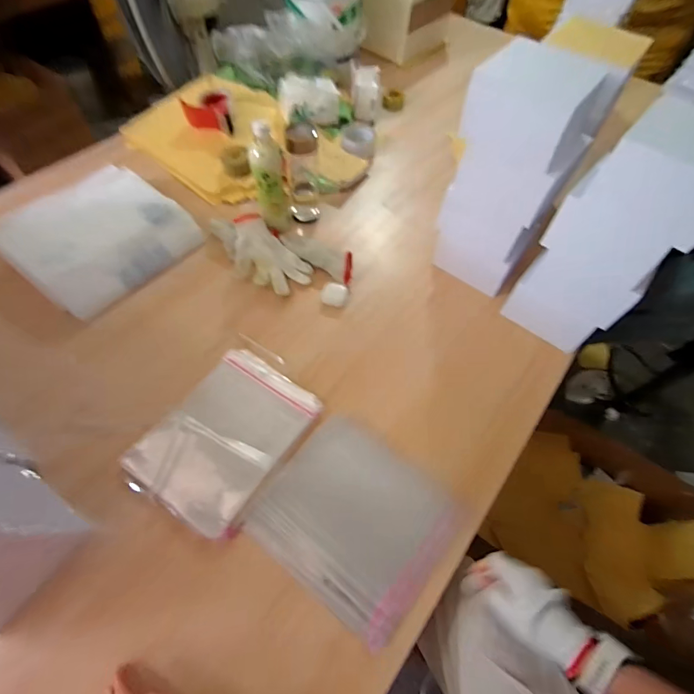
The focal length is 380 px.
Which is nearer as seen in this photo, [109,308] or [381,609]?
[381,609]

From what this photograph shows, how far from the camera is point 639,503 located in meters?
1.015

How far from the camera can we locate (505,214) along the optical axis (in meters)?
0.656

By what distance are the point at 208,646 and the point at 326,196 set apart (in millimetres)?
872

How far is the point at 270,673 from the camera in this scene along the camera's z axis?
437 millimetres

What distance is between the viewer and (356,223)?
35.15 inches

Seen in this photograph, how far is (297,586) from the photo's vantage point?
493 mm

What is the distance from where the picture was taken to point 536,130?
0.558m

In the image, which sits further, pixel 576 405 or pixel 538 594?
pixel 576 405

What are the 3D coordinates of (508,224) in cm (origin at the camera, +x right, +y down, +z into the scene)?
(27.5, -20.5, 66.3)

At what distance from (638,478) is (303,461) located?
0.964m

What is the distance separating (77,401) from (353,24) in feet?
4.095

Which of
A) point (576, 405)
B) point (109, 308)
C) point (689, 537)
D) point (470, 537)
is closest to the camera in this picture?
point (470, 537)

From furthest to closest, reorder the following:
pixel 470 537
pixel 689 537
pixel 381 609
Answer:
pixel 689 537
pixel 470 537
pixel 381 609

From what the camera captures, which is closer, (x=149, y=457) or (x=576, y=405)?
(x=149, y=457)

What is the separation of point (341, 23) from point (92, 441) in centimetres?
124.1

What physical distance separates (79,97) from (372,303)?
7.818 feet

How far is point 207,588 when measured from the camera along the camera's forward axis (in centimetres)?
48.1

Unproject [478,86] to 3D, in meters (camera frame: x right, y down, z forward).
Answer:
(0.190, -0.373, 0.576)

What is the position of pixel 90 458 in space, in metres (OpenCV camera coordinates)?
(-0.439, 0.193, 0.624)

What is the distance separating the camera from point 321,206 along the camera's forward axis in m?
0.913

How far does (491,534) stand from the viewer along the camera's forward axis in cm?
103.1

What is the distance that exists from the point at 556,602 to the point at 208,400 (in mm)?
534
